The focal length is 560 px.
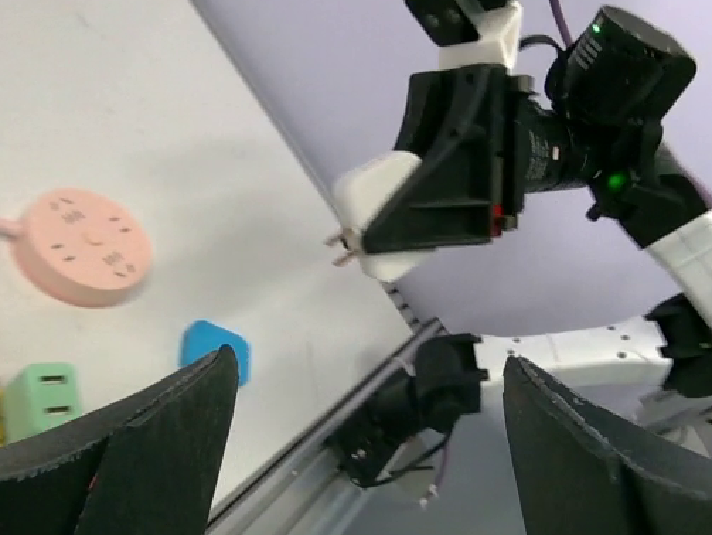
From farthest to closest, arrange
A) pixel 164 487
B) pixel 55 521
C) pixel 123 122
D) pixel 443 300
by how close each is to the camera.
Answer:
pixel 443 300
pixel 123 122
pixel 164 487
pixel 55 521

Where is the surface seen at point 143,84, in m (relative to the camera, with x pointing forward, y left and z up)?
(0.689, 0.253, 0.218)

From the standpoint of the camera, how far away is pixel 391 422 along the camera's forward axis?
2.004ft

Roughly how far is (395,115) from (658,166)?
0.53 meters

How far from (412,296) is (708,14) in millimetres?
555

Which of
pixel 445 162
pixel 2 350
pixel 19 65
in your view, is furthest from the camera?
pixel 19 65

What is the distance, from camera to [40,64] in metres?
0.58

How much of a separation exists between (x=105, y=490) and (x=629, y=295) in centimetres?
80.6

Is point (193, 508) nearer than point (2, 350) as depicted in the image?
Yes

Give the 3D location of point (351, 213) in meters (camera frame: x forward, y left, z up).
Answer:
(0.301, 0.002, 0.029)

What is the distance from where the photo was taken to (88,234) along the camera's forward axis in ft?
1.56

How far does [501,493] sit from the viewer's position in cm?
76.8

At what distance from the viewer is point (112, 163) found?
58.0 cm

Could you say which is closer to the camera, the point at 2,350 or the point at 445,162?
the point at 445,162

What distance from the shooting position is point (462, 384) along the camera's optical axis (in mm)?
544

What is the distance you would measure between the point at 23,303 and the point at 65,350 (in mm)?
47

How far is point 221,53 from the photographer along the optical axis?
0.88 m

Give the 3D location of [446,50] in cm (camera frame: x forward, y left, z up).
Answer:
(34.6, -5.6, 13.4)

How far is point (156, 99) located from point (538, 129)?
1.665 ft

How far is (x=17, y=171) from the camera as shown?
1.619ft

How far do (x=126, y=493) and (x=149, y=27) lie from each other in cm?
80.2

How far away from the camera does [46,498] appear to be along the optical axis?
0.07 m

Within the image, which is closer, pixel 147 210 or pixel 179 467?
pixel 179 467
